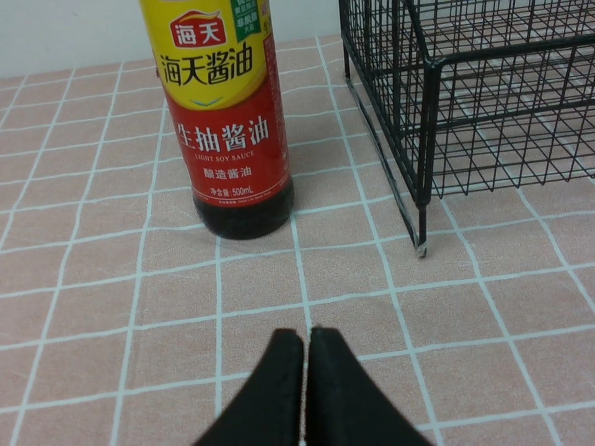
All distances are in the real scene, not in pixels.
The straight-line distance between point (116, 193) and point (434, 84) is 24.6cm.
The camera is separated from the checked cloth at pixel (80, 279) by 33.3cm.
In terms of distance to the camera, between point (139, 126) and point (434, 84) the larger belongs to point (139, 126).
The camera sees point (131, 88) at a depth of 51.4cm.
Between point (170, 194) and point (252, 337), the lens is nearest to point (252, 337).
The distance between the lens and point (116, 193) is 39.5cm.
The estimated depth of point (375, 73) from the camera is 36.9cm.
